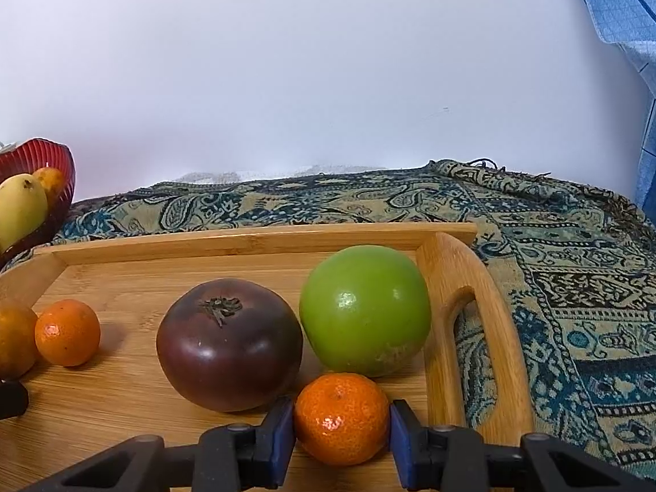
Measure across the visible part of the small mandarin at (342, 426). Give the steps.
True size: about 3.5 cm
Edges: (342, 373), (342, 467)
Apparent size = 467 - 373 = 94 px
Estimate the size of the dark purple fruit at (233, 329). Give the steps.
True size: about 6.0 cm
Edges: (213, 410), (246, 280)
Apparent size = sqrt((246 - 213)^2 + (410 - 280)^2) = 134 px
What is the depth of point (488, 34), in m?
0.439
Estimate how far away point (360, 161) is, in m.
0.557
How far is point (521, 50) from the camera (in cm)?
44.4
